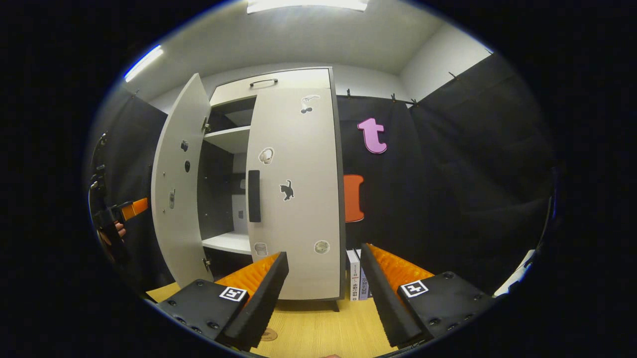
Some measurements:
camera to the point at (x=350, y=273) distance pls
About 541 millimeters from the camera.
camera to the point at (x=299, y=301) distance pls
About 392 millimeters from the camera.
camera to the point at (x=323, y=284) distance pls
About 394 millimeters from the camera.
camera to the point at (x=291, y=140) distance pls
About 434 millimeters from the camera.
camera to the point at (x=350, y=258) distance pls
About 568 millimeters from the camera.
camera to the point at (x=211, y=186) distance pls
About 541 millimeters from the camera.
